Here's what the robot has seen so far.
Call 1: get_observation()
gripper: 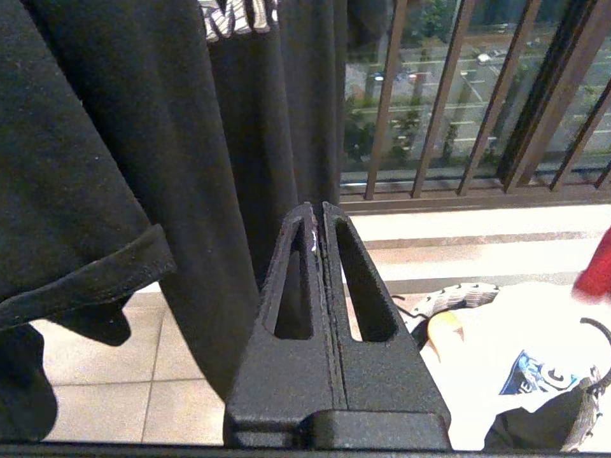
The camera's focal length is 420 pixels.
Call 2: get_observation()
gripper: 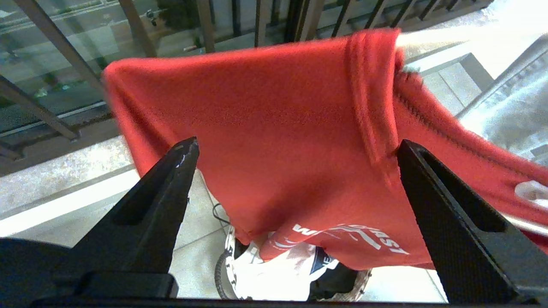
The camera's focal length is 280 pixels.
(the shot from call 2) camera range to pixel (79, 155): 75.6 cm
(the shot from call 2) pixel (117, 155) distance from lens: 77.1 cm
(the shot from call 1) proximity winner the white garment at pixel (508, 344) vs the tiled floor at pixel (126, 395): the white garment
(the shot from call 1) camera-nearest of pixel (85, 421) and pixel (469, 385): pixel (469, 385)
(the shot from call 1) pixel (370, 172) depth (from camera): 110.6 cm
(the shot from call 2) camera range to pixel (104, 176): 75.9 cm
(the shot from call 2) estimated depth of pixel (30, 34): 47.5 cm
